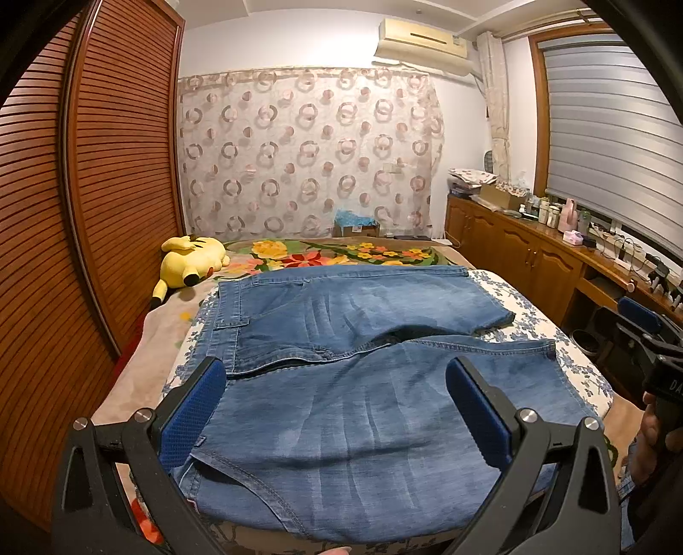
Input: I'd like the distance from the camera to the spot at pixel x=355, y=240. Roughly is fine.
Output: Around 1.5m.
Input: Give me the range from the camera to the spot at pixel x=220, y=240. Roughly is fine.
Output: Estimated at 2.0m.
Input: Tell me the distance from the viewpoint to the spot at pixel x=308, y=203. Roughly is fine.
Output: I'd say 2.0m.
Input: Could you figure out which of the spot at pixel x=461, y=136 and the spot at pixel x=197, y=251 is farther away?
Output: My answer is the spot at pixel x=461, y=136.
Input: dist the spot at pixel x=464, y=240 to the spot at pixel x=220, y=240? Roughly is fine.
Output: Roughly 2.0m in a straight line.
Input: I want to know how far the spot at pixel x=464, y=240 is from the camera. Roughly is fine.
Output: Its depth is about 1.9m.
